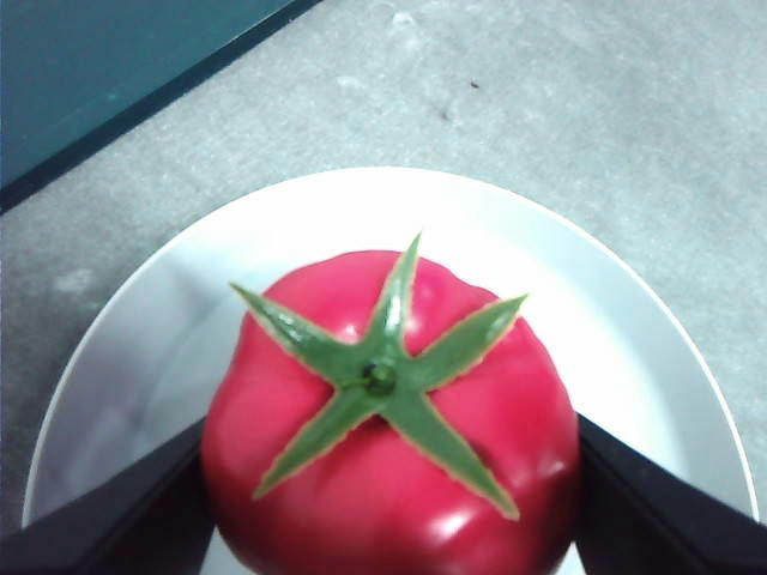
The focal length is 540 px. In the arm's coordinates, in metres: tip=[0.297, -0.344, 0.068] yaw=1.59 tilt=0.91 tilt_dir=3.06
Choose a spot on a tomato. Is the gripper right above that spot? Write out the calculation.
Tomato: at (390, 460)
Spot straight below the gripper: (396, 418)
Error right in the image ~ -0.004 m
Error up in the image ~ -0.016 m
Image right, in the arm's axes = (cos(yaw), sin(yaw)) = (cos(1.59), sin(1.59)) = (-0.019, 1.000)
Image up, in the arm's axes = (-sin(yaw), cos(yaw)) = (-1.000, -0.019)
Move = error right * image right + error up * image up = -0.004 * (-0.019, 1.000) + (-0.016) * (-1.000, -0.019) = (0.016, -0.004) m
New position = tip + move = (0.297, -0.344) + (0.016, -0.004) = (0.313, -0.348) m
Distance to move = sqrt(0.016**2 + (-0.004)**2) = 0.016 m
Lined up (within 0.02 m)? 0.016 < 0.02, so yes
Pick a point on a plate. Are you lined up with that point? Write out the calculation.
Plate: at (623, 325)
Spot straight below the gripper: (396, 418)
Error right in the image ~ 0.080 m
Error up in the image ~ 0.044 m
Image right, in the arm's axes = (cos(yaw), sin(yaw)) = (cos(1.59), sin(1.59)) = (-0.019, 1.000)
Image up, in the arm's axes = (-sin(yaw), cos(yaw)) = (-1.000, -0.019)
Move = error right * image right + error up * image up = 0.080 * (-0.019, 1.000) + 0.044 * (-1.000, -0.019) = (-0.046, 0.079) m
New position = tip + move = (0.297, -0.344) + (-0.046, 0.079) = (0.251, -0.265) m
Distance to move = sqrt((-0.046)**2 + 0.079**2) = 0.091 m
Lined up (within 0.02 m)? 0.091 >= 0.02, so no
